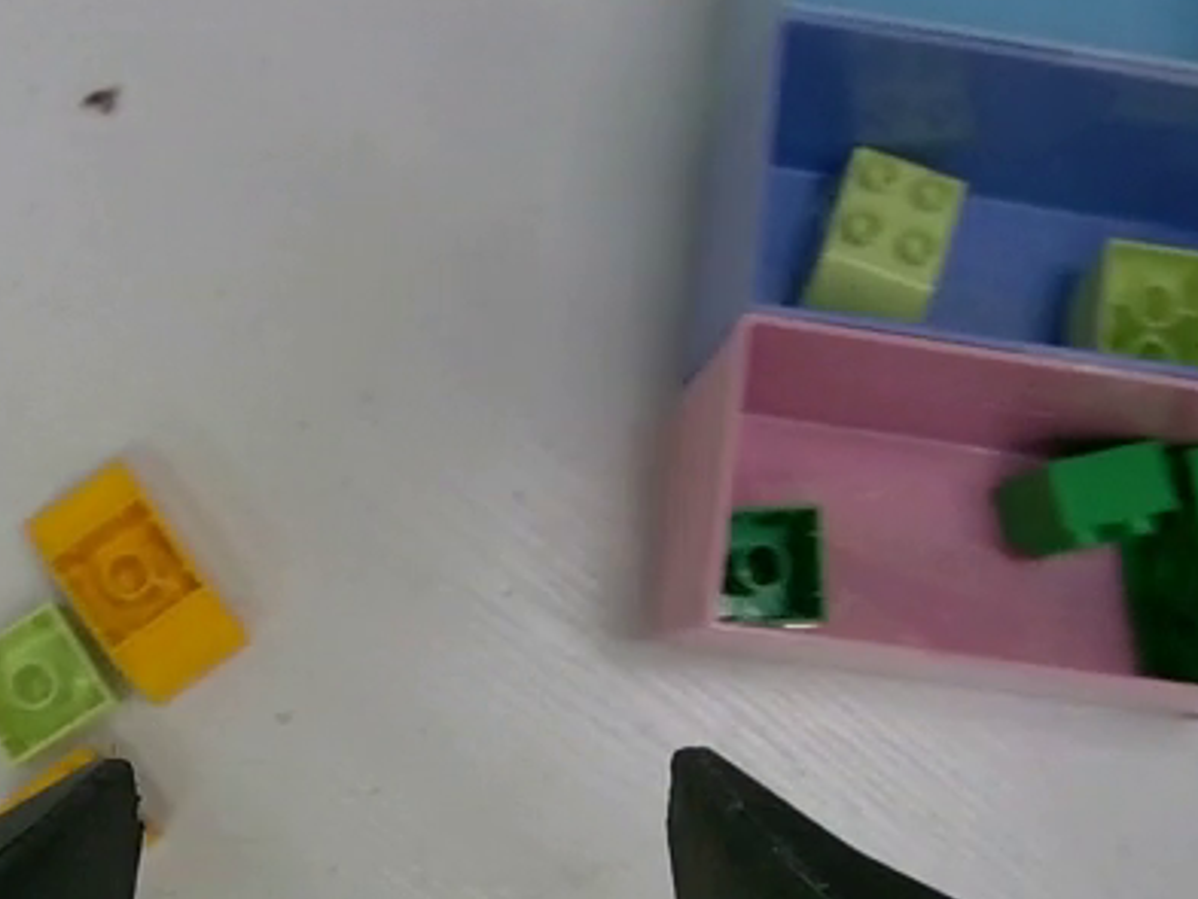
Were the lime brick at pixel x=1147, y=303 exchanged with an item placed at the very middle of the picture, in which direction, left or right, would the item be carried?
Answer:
Right.
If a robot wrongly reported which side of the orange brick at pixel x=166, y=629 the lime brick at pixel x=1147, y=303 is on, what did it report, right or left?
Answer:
Left.
